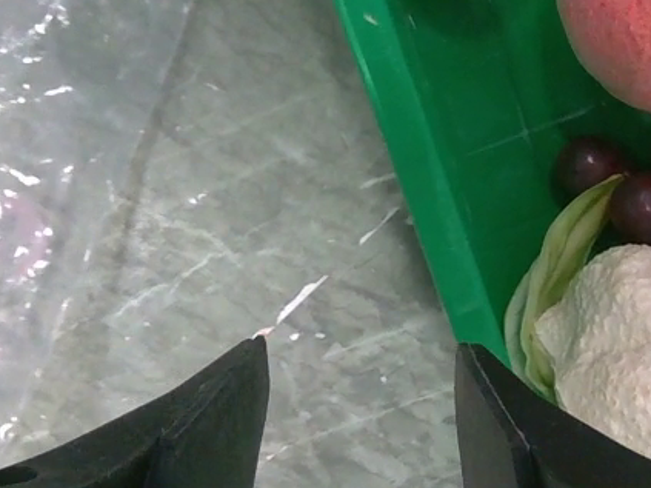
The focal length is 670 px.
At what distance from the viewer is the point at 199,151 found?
0.23 metres

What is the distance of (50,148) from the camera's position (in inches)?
8.92

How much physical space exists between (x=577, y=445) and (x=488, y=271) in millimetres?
150

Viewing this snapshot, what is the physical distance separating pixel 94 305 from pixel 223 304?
0.147 feet

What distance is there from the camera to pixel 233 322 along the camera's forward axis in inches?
9.44

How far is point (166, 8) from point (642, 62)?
141mm

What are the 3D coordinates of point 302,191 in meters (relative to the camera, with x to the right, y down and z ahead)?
(-0.007, -0.017, 0.227)

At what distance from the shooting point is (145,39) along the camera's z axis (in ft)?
0.71

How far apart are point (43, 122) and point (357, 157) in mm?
102

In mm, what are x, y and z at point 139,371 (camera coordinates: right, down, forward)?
(-66, 46, 246)

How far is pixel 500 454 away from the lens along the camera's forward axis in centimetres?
8.6

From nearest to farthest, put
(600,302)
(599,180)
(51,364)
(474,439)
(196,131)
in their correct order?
(474,439)
(600,302)
(599,180)
(196,131)
(51,364)

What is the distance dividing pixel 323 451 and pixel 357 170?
0.353 feet

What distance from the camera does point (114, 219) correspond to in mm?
232

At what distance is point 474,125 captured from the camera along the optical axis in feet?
0.71

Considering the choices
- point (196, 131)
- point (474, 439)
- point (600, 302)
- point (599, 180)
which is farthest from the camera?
point (196, 131)

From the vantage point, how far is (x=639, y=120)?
21.5cm

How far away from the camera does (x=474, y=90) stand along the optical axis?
215 mm

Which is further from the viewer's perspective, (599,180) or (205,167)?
(205,167)

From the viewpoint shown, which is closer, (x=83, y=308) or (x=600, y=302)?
(x=600, y=302)

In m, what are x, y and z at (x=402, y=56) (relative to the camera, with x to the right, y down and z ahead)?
(0.018, -0.043, 0.155)

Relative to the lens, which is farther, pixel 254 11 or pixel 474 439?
pixel 254 11

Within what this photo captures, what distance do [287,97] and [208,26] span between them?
0.105 feet
